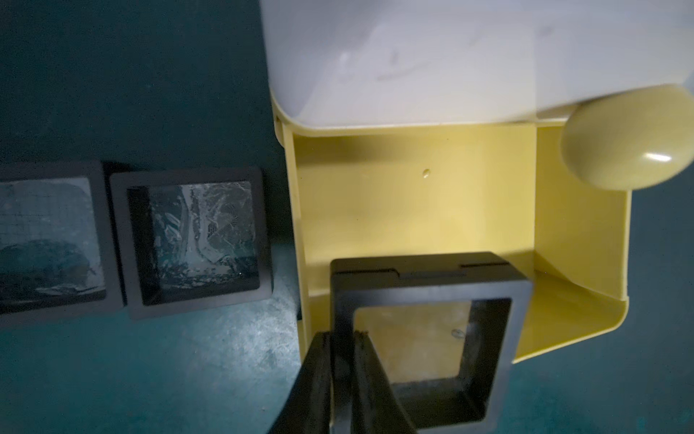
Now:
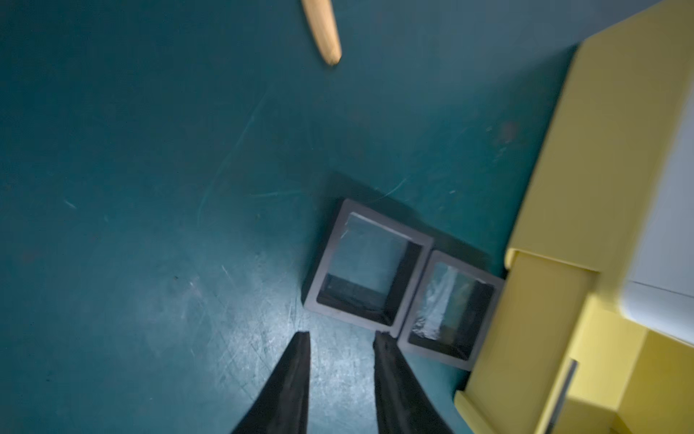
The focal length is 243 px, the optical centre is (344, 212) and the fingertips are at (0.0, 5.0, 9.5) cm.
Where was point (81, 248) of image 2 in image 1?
out of view
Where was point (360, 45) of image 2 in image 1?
out of view
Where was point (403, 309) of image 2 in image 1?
[114, 270]
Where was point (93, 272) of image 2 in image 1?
out of view
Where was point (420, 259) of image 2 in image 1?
[97, 194]
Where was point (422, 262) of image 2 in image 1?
[102, 198]
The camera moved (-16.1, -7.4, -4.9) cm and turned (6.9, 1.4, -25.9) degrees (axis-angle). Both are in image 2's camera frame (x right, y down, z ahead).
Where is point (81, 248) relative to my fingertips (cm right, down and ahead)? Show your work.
In image 1: out of view, so can't triangulate
Estimated depth: about 13.3 cm
Right of the camera = (x - centre x) * depth / focal length = (81 - 344) * 13.3 / 243 = -14.4 cm
Down from the camera = (y - centre y) * depth / focal length = (248 - 212) * 13.3 / 243 = 2.0 cm
From the fingertips = (right, down, depth) - fingertips = (-14.4, 2.0, 13.3) - (0.0, 5.0, 9.5) = (-14.4, -3.0, 3.8) cm
Would the fingertips close on that exact spot? no
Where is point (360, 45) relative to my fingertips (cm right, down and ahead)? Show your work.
In image 1: out of view, so can't triangulate
Estimated depth: about 15.9 cm
Right of the camera: about 1.1 cm
Down from the camera: about -10.2 cm
From the fingertips = (right, down, depth) - fingertips = (1.1, -10.2, 15.9) - (0.0, 5.0, 9.5) = (1.1, -15.2, 6.4) cm
Would the fingertips close on that exact spot? no
